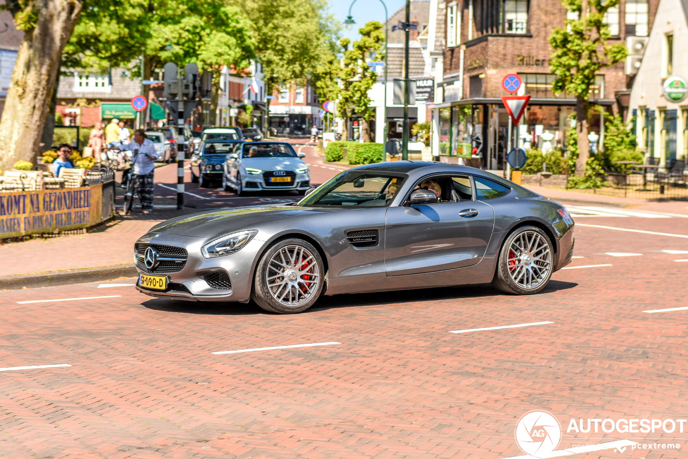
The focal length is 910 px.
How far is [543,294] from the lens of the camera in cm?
1011

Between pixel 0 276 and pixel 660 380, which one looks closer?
pixel 660 380

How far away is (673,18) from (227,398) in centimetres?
3565

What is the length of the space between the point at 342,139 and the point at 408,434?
59.1 meters

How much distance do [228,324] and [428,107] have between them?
56140 millimetres

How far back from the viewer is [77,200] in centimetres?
1519

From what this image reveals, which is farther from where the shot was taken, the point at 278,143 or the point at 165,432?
the point at 278,143

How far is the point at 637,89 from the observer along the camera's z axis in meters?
39.9

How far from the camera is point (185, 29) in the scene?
176 ft

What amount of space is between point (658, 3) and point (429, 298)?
115 feet

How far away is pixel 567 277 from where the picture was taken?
11461mm

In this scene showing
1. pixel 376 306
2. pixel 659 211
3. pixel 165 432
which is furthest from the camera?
pixel 659 211

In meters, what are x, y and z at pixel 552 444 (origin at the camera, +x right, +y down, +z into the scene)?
(1.10, 1.14, 4.83)

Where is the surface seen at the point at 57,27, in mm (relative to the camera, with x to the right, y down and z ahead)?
(-5181, -3648, 16531)

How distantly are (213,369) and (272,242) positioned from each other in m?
2.13

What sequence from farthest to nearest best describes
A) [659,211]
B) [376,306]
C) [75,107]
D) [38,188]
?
[75,107] > [659,211] > [38,188] > [376,306]

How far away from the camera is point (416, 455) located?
15.2ft

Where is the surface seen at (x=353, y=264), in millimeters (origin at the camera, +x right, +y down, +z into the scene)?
(96, 338, 8828)

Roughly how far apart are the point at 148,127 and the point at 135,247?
5420cm

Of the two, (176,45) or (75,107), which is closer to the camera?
(176,45)

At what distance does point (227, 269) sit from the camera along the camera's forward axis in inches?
325

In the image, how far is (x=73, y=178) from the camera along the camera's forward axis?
50.8 feet

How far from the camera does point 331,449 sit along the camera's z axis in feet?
15.5
